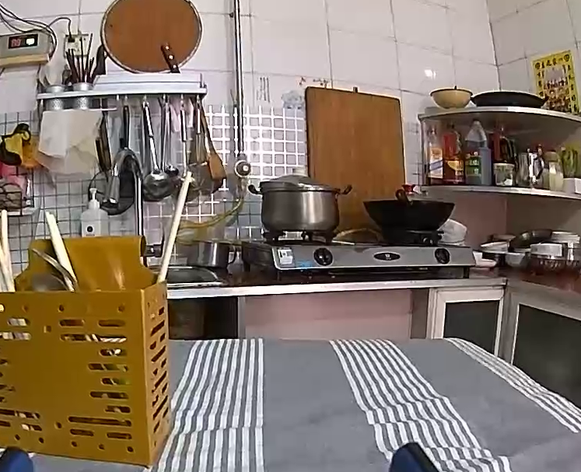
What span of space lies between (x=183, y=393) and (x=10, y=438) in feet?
0.586

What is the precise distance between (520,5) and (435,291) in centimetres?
161.2

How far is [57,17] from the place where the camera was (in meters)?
1.513

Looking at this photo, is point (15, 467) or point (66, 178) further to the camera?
point (66, 178)

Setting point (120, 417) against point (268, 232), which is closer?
point (120, 417)

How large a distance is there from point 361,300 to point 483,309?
44.2 centimetres

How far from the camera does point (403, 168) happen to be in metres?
1.968

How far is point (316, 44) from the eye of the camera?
1861mm

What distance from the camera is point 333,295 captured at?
4.318 feet

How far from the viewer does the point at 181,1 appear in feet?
5.424

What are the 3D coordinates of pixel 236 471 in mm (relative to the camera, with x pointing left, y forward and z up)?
(33, 297, -160)

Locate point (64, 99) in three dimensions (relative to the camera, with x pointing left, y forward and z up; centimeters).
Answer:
(74.2, 145.7, 49.0)

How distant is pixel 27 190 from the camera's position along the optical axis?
58.45 inches

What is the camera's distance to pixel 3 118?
146.4 centimetres

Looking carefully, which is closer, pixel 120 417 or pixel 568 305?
pixel 120 417

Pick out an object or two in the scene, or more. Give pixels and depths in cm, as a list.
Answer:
- pot (298,208): 142.3 cm

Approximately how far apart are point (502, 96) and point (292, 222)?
108.9 centimetres

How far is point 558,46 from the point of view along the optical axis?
1.796 metres
